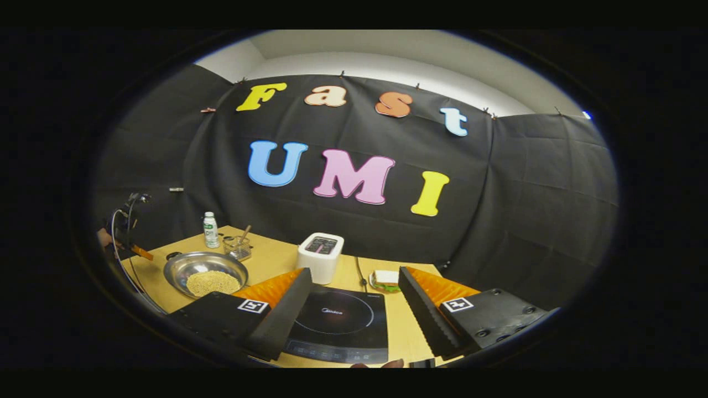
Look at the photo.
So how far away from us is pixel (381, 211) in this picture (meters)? 0.783 meters.
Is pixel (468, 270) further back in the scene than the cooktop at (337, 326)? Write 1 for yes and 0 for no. 1
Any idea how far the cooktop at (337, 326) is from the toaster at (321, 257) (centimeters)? 22.8 centimeters.
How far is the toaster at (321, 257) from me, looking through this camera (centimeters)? 44.9 centimeters.
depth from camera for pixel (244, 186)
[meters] 0.767 meters.
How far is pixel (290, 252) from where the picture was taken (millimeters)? 683 millimeters.
